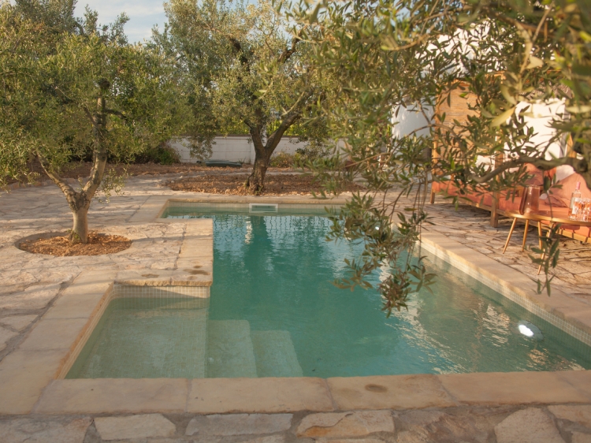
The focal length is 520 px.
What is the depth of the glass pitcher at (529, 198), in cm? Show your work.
Endpoints: (531, 185), (528, 213)
True size ~ 39.8 cm
Size in the image = sqrt((531 - 528)**2 + (213 - 185)**2) = 28 px
Distance from the camera = focal length * true size / size in the image = 520 * 39.8 / 28 = 739.1 cm
